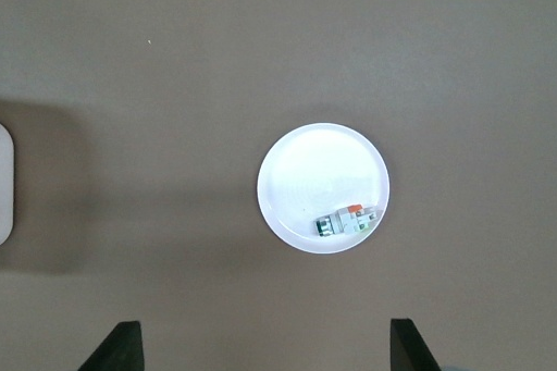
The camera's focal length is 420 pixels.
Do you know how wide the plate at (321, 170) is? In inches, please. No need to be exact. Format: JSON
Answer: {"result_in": 7}
